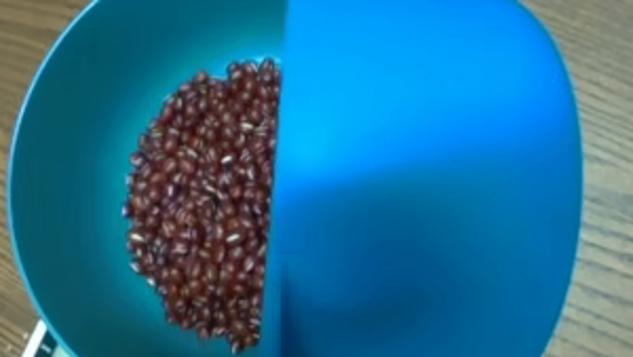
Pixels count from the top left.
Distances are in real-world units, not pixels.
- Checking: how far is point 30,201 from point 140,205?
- ~0.050 m
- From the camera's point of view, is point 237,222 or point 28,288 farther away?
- Point 237,222
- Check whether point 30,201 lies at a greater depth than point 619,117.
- No
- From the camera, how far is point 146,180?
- ~0.287 m
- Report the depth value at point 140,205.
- ~0.288 m
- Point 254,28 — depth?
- ~0.291 m
